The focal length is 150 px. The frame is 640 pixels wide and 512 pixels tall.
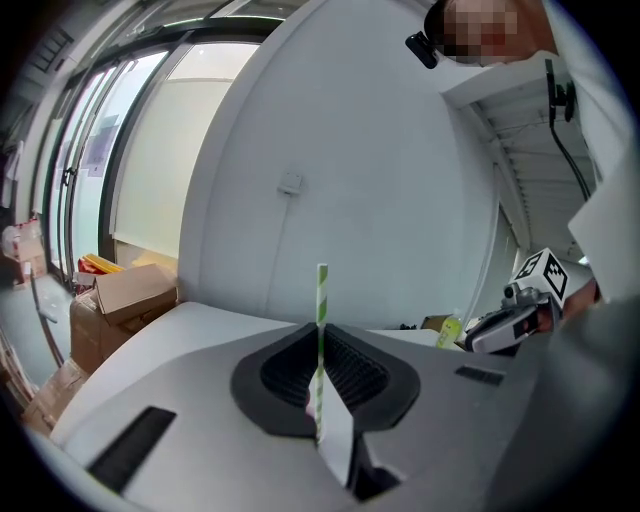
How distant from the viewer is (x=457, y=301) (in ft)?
3.331

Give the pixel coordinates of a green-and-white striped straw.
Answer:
(322, 291)

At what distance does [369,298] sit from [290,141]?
30.34 inches

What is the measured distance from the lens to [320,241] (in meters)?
0.592

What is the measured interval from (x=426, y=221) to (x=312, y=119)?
2.480ft

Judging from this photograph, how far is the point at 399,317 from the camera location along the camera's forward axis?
2.637 ft

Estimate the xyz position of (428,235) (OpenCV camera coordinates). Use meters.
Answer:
(0.618, -0.109, 0.748)

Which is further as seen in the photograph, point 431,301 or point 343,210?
point 431,301

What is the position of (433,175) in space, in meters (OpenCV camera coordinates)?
(0.652, -0.455, 0.687)

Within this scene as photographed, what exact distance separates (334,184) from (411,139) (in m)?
0.543

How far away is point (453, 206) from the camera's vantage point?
778mm

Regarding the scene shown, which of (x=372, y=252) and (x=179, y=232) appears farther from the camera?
(x=372, y=252)

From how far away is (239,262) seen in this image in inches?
20.60

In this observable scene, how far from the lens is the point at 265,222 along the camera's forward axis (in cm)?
52.4

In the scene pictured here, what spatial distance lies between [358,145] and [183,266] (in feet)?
2.793

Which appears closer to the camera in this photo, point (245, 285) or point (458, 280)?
point (245, 285)

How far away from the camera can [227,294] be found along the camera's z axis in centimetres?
52.9

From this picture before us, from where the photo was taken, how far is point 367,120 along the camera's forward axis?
0.537m
